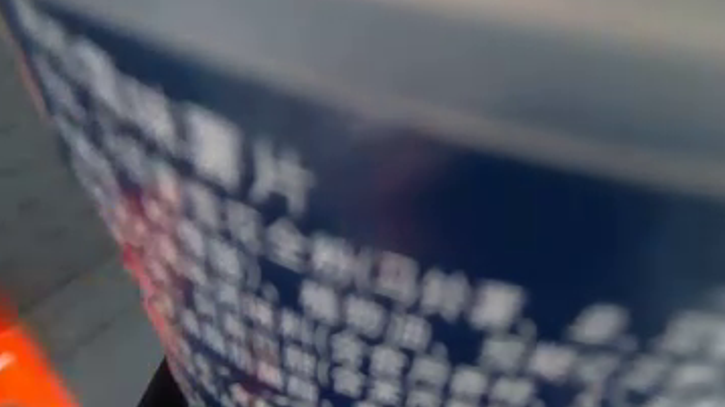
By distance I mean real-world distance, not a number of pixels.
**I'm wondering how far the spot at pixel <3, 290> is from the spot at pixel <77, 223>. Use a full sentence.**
The direct distance between the spot at pixel <77, 223> and the spot at pixel <3, 290> works out to 5.3 centimeters.

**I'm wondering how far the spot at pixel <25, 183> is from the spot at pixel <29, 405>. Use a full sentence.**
The direct distance between the spot at pixel <29, 405> and the spot at pixel <25, 183> works out to 11.9 centimeters.

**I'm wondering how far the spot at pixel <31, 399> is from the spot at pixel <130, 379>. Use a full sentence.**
The direct distance between the spot at pixel <130, 379> and the spot at pixel <31, 399> works out to 6.5 centimeters.

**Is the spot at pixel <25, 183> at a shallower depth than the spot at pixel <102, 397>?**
yes

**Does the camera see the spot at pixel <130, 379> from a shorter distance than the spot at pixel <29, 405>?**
no

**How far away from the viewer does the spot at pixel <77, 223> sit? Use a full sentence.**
The scene depth at the spot at pixel <77, 223> is 36.6 centimeters.

